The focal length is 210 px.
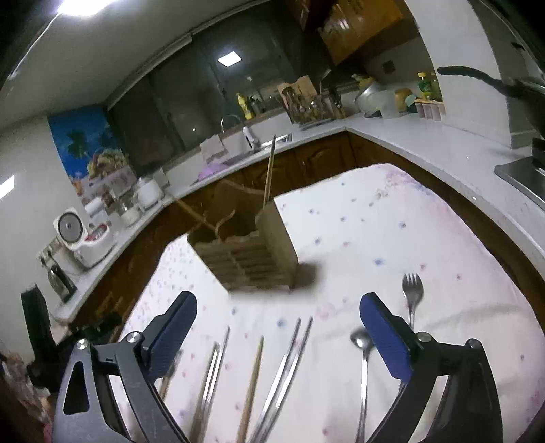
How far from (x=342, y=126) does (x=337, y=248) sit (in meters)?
1.02

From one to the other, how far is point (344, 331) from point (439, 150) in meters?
0.51

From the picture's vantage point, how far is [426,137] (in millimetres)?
493

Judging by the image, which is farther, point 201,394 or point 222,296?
point 222,296

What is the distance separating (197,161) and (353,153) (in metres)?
1.40

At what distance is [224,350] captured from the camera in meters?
0.28

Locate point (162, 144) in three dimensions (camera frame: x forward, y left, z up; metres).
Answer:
(1.875, 1.225, 0.964)

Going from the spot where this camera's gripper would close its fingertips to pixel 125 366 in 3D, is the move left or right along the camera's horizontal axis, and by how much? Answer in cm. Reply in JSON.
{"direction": "left", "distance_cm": 5.4}

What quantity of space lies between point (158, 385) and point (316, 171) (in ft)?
4.26

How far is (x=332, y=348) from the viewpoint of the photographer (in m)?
0.22

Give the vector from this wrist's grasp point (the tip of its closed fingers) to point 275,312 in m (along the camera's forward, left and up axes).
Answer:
(0.176, 0.003, -0.083)

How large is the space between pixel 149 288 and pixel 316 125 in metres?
1.53

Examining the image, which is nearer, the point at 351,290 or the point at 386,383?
the point at 386,383

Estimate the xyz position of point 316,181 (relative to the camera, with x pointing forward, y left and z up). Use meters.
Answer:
(1.305, -0.253, 0.336)

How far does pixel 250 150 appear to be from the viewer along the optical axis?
66.39 inches

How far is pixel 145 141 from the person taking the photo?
1.84 metres

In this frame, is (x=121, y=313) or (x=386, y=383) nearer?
(x=386, y=383)

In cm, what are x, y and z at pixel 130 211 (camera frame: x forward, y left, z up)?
(135.7, 114.5, 17.7)

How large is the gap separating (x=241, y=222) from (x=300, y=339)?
0.21 m

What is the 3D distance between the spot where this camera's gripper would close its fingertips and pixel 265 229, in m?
0.16

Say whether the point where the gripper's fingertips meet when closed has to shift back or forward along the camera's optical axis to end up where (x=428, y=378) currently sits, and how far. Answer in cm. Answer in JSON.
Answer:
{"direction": "back", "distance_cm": 8.6}

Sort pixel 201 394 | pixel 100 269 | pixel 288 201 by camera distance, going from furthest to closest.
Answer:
pixel 100 269 > pixel 288 201 > pixel 201 394

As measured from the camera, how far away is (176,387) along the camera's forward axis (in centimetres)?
23.6

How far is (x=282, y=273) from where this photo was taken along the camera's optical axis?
320mm

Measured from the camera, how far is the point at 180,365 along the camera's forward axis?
0.895 feet

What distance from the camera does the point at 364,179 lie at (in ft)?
1.68

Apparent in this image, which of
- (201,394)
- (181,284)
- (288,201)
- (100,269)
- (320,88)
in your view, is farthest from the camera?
(320,88)
